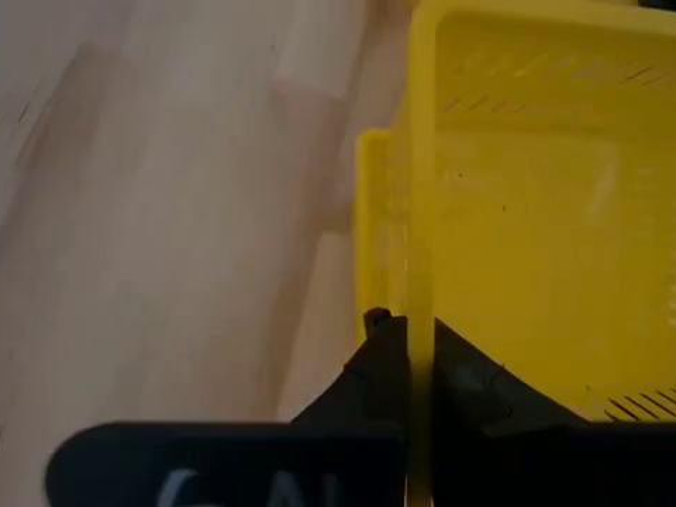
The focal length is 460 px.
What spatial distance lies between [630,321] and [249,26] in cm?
25.4

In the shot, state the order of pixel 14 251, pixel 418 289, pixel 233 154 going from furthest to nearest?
pixel 233 154, pixel 14 251, pixel 418 289

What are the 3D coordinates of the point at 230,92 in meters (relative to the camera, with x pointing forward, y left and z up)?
(0.258, 0.059, 0.089)

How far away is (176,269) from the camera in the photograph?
23.1 centimetres

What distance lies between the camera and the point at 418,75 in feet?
0.284

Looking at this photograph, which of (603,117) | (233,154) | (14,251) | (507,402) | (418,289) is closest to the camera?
(507,402)

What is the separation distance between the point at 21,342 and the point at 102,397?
0.136 ft

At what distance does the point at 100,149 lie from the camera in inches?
9.18

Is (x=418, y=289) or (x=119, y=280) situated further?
(x=119, y=280)

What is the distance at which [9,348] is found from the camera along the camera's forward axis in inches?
8.12

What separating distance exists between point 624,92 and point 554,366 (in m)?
0.107

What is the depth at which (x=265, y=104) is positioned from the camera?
262 millimetres

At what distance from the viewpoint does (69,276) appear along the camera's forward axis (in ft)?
0.716

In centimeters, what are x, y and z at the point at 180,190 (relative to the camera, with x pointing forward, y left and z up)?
(24.0, 8.0, 3.2)

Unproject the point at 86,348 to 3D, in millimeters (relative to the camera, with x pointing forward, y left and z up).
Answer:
(214, 114, -43)

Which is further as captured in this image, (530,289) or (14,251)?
(14,251)

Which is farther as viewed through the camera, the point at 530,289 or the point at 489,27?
the point at 530,289

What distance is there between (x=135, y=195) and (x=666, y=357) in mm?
258

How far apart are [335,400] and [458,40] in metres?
0.085

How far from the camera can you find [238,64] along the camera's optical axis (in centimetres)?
26.3

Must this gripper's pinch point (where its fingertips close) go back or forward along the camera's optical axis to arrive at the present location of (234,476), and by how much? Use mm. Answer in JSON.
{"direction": "back", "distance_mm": 74}

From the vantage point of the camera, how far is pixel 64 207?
0.223 meters

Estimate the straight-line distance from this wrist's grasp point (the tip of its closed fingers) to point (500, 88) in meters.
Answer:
0.081

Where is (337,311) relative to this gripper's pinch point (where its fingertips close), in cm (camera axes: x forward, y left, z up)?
(14.0, 1.8, -1.2)

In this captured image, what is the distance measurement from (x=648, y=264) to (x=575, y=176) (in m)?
0.051

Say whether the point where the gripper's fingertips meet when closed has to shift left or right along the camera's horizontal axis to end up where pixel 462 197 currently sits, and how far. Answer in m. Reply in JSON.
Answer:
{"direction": "right", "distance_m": 0.030}

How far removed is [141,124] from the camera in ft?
0.791
